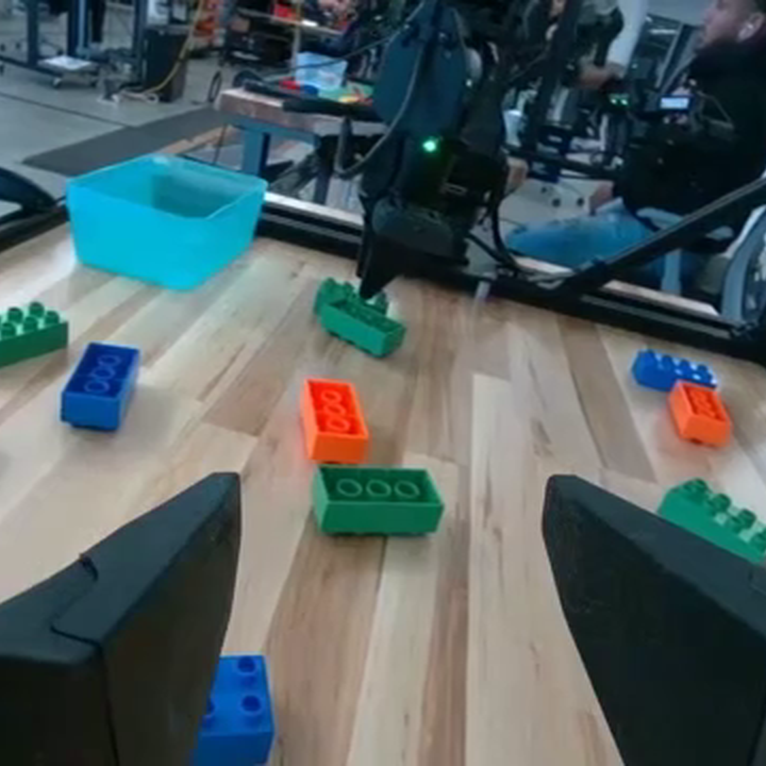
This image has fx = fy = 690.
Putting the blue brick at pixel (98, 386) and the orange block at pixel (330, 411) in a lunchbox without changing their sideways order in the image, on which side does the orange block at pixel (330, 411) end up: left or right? Right
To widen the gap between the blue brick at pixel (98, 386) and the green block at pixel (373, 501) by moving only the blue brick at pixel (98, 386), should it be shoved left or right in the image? Left
